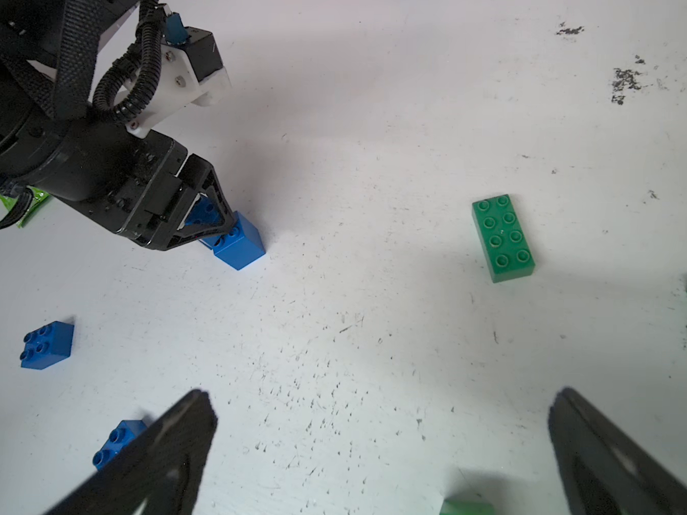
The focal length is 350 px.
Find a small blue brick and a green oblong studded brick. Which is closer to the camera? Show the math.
Small blue brick: at (48, 340), depth ≈ 33.1 cm
Green oblong studded brick: at (498, 223), depth ≈ 28.6 cm
Depths: 28.6 < 33.1
Closer to the camera: green oblong studded brick
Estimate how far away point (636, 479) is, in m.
0.065
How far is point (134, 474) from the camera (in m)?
0.067
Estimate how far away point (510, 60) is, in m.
0.396
